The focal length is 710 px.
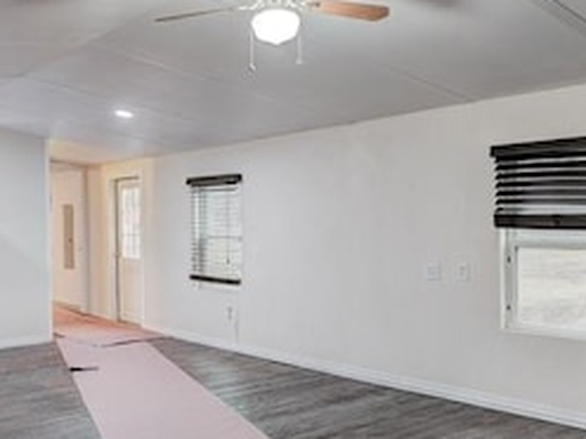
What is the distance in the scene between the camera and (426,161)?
5.39 m

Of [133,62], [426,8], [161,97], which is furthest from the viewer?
[161,97]

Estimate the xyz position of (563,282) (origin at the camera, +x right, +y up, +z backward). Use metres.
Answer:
(1.77, -0.42, -4.64)

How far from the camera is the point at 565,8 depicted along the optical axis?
3.18 metres

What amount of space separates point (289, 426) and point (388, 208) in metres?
1.99

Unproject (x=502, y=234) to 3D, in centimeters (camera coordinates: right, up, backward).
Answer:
(145, -11, -491)

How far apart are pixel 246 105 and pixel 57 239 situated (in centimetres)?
662

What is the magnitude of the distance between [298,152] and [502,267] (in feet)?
7.89

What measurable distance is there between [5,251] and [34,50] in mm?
4231

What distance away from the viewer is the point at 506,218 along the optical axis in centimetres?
478

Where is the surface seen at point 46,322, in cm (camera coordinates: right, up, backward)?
(-284, -119, -814)

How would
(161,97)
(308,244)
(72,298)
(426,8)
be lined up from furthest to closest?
(72,298) > (308,244) > (161,97) > (426,8)

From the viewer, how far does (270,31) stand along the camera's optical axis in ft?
9.14

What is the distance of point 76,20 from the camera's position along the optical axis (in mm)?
3598

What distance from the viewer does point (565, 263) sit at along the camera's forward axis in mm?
4635

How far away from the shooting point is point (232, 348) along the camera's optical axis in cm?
740

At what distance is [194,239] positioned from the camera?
8.08 m

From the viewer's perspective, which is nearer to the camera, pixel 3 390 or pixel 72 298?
pixel 3 390

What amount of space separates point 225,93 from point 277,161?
172 centimetres

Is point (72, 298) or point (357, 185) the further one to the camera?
point (72, 298)

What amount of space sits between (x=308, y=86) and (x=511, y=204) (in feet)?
5.23

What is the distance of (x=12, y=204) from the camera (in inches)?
314

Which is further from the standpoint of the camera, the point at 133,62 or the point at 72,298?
the point at 72,298
